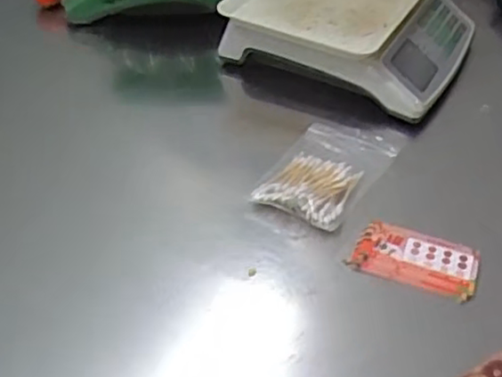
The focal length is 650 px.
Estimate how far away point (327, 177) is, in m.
0.683
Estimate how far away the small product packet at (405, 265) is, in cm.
59.6
